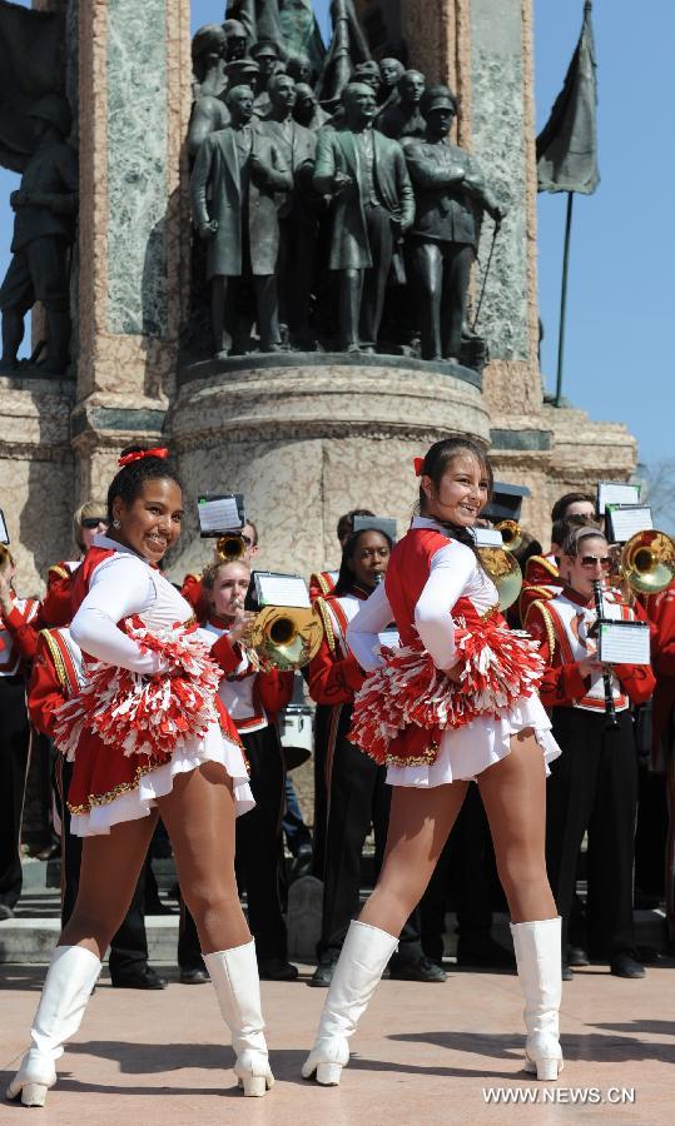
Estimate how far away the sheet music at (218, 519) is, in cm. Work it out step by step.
Opposite edges: (197, 516), (244, 516)
Physical size ≈ 19.3 cm
Apparent size = 244 − 197 = 47 px
Focal length ≈ 1720 px
Distance = focal length × physical size / apparent size = 1720 × 19.3 / 47 = 706.3 cm
